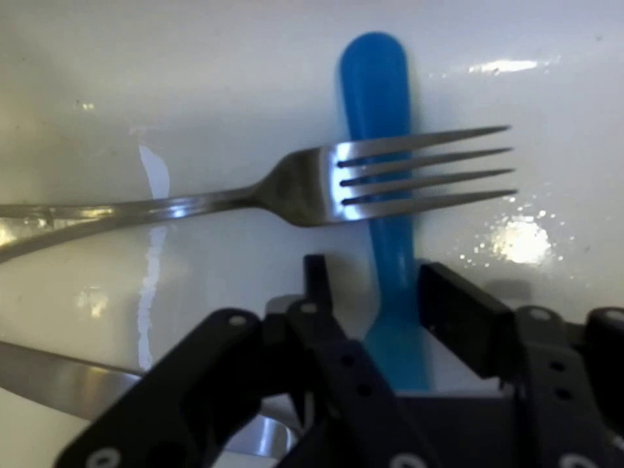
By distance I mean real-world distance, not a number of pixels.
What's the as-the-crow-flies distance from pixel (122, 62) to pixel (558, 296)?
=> Close to 17.6 centimeters.
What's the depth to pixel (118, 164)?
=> Somewhere near 17.6 centimeters.
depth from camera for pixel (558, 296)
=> 16.7 centimeters from the camera.
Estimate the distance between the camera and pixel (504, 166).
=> Estimated at 16.7 centimeters.
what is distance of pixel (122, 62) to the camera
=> Maybe 17.5 centimeters.
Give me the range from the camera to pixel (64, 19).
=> It's about 17.6 centimeters away.
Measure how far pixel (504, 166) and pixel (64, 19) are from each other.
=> I'd say 17.0 centimeters.
